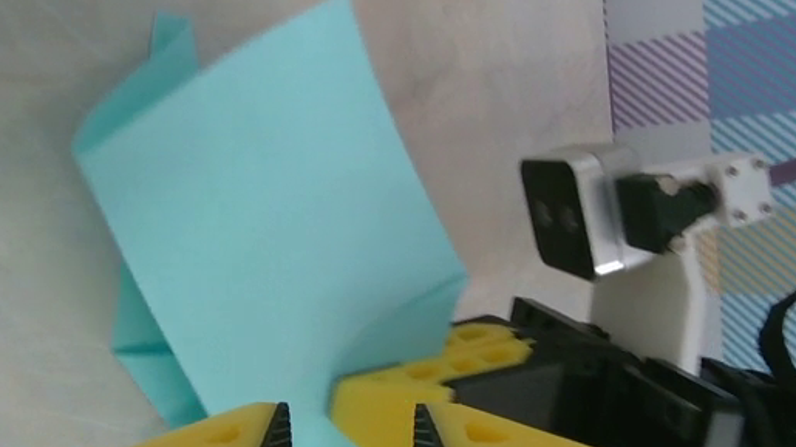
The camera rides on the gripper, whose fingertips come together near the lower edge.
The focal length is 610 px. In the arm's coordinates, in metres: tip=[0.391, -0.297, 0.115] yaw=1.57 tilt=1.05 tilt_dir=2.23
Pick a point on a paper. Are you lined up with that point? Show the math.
Paper: at (288, 254)
Where the gripper would land if it went straight down: (41, 373)
Offset right in the picture: about 0.057 m
Offset up in the picture: about 0.029 m
Picture right, in the arm's axes = (cos(yaw), sin(yaw)) = (cos(1.57), sin(1.57)) = (0.001, 1.000)
Picture up, in the arm's axes = (-sin(yaw), cos(yaw)) = (-1.000, 0.001)
Move = offset right * picture right + offset up * picture up = 0.057 * (0.001, 1.000) + 0.029 * (-1.000, 0.001) = (-0.029, 0.057) m
New position = tip + move = (0.391, -0.297) + (-0.029, 0.057) = (0.362, -0.240) m
Length of the move = sqrt((-0.029)^2 + 0.057^2) = 0.064 m
Lined up (within 0.02 m)? 0.064 >= 0.02, so no
